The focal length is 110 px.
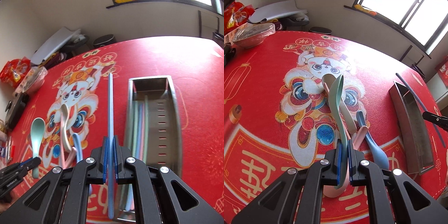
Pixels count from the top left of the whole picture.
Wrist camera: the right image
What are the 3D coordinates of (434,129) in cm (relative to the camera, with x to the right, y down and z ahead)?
(42.6, 7.5, 31.1)

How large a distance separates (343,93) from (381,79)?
0.19 m

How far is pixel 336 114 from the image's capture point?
12.0 cm

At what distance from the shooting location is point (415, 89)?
16.55 inches

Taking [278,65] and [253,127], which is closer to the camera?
[253,127]

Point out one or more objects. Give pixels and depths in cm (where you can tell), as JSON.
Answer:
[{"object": "pink spoon", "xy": [360, 136], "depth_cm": 19.4}, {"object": "tray", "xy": [413, 124], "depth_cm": 27.5}, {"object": "covered bowl", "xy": [253, 34]}, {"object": "mint green spoon", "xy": [337, 96], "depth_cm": 12.5}, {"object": "beige spoon", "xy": [345, 110], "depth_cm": 20.5}, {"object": "blue spoon", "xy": [372, 143], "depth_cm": 19.2}]

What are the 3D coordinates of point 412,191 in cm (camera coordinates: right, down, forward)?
(4.8, 5.1, 3.9)

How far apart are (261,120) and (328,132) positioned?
13.1 centimetres

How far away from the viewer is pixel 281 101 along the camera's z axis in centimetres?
19.8

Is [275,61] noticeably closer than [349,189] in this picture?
No

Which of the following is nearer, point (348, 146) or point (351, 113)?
point (348, 146)

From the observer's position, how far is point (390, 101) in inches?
11.60

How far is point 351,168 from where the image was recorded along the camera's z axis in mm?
73

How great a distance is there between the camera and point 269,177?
0.12 metres

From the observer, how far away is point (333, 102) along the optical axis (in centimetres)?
12.2

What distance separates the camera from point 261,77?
213 mm

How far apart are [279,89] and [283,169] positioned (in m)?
0.17

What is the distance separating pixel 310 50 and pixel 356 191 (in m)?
0.42
